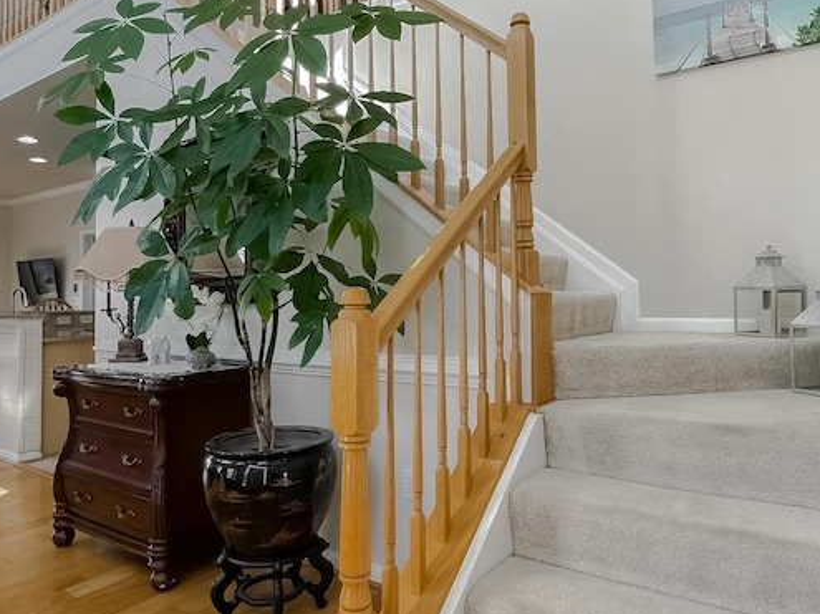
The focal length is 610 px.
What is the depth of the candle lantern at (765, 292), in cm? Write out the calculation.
Edge pixels: (769, 245), (769, 337)
Actual size ≈ 36.0 cm
Apparent size = 337 − 245 = 92 px
Distance = focal length × actual size ÷ apparent size = 610 × 36.0 ÷ 92 = 238.7 cm
